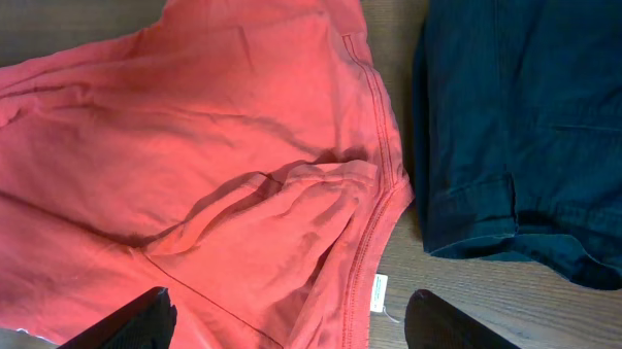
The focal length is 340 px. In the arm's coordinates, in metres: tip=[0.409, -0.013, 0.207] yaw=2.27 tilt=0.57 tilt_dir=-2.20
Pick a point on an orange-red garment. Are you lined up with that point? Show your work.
Orange-red garment: pixel (183, 152)
Going straight down, the gripper lands at: (325, 251)
Gap right in the image ≈ -0.143 m
Gap up in the image ≈ 0.097 m
Image right, in the arm's axes = (cos(yaw), sin(yaw)) = (cos(2.27), sin(2.27)) = (-0.644, 0.765)
Image up, in the arm's axes = (-sin(yaw), cos(yaw)) = (-0.765, -0.644)
Move = gap right × image right + gap up × image up = -0.143 × (-0.644, 0.765) + 0.097 × (-0.765, -0.644) = (0.018, -0.172) m
Goal = tip + move = (0.409, -0.013) + (0.018, -0.172) = (0.427, -0.185) m
Length of the move = √(0.018² + (-0.172)²) = 0.173 m
Lined up (within 0.02 m)? 0.173 ≥ 0.02, so no
